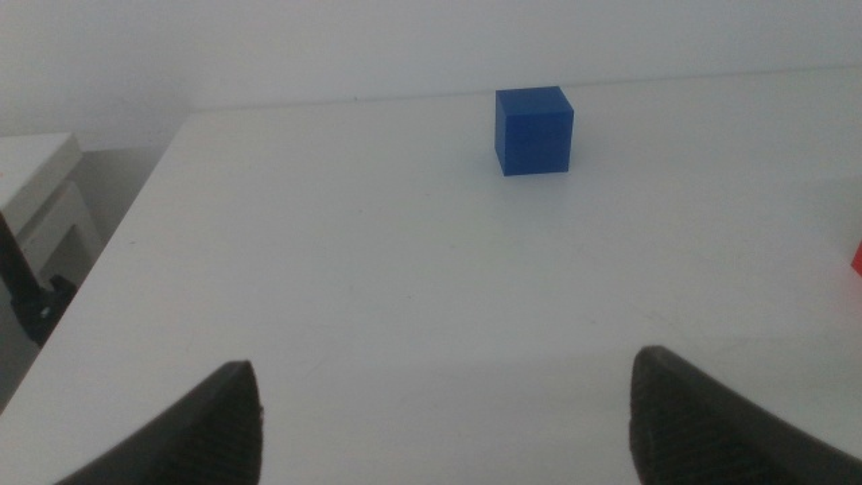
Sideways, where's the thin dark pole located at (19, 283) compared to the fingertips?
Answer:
11.1 inches to the left or so.
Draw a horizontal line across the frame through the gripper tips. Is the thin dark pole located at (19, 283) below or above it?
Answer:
The thin dark pole located at (19, 283) appears above the gripper tips in the frame.
